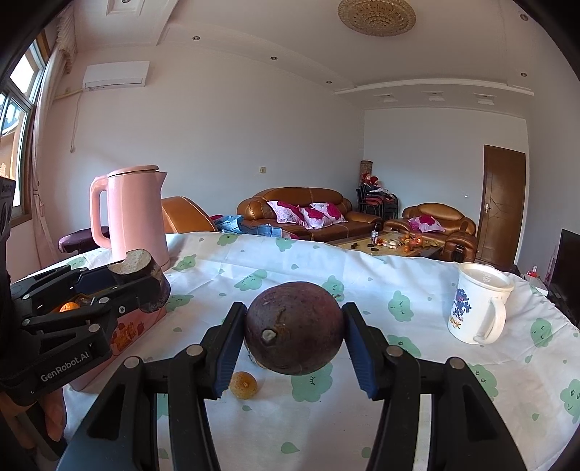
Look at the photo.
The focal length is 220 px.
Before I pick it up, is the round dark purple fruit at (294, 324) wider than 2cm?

Yes

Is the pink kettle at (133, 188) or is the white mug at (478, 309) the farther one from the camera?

pink kettle

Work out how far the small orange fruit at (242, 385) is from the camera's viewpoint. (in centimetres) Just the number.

16.6

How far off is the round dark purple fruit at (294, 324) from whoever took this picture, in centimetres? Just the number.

8.9

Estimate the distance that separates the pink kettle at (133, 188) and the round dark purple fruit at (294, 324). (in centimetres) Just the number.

42.5

